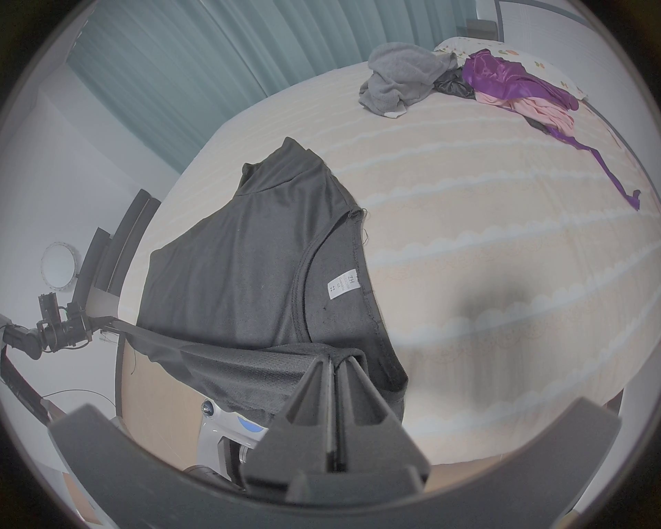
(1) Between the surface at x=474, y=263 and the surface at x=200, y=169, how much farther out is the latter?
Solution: 44.3 cm
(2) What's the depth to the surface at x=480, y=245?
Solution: 13.8 cm
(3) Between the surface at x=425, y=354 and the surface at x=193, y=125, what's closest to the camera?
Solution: the surface at x=425, y=354
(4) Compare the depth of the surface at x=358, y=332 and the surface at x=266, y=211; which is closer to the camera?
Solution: the surface at x=358, y=332
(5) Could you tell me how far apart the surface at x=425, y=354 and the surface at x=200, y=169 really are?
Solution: 88.5 cm
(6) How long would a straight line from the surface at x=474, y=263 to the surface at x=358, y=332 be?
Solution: 12.3 cm
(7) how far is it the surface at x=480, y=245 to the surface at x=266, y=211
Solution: 27.4 cm
